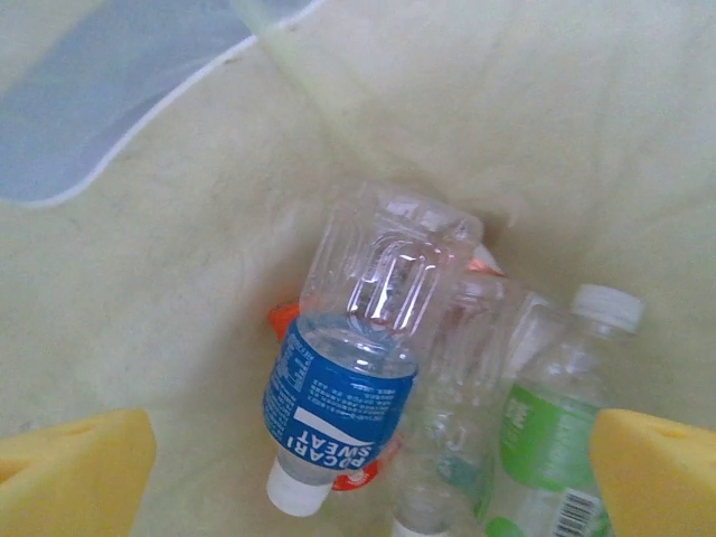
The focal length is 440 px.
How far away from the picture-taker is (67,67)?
0.083 meters

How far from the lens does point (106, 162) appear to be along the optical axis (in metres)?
0.105

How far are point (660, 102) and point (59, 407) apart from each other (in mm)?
186

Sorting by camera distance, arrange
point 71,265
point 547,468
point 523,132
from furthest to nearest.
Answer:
1. point 547,468
2. point 523,132
3. point 71,265

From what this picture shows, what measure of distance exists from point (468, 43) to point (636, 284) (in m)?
0.158

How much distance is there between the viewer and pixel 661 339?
0.707ft

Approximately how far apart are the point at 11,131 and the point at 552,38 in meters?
0.126

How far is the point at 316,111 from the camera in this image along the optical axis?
135 mm

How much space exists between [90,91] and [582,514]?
24.3 centimetres

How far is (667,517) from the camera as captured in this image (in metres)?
0.070

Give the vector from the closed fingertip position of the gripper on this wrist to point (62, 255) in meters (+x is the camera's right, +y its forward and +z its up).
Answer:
(-0.075, 0.013, 0.038)

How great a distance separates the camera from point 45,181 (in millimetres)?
95

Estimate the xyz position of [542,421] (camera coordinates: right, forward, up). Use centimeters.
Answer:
(8.6, 21.1, -7.3)

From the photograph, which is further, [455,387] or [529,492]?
[455,387]

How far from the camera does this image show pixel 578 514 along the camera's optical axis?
0.199 metres

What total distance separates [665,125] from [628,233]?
0.234ft

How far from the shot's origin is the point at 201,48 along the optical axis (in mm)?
99

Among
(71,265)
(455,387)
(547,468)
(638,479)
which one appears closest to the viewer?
(638,479)

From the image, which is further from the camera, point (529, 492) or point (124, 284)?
point (529, 492)

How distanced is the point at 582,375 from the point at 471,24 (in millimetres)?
172

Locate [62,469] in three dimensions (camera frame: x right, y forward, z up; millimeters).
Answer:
(-47, 68, -31)

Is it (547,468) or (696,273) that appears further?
(547,468)

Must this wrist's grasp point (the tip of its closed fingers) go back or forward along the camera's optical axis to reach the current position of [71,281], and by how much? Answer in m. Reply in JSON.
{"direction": "forward", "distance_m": 0.018}

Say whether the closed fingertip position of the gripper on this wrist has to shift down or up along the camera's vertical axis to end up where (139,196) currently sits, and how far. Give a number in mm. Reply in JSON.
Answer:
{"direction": "up", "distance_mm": 55}

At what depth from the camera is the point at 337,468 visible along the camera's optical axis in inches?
7.14

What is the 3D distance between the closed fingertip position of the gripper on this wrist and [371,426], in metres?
0.088

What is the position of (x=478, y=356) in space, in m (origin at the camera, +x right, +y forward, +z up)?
(0.063, 0.242, -0.048)
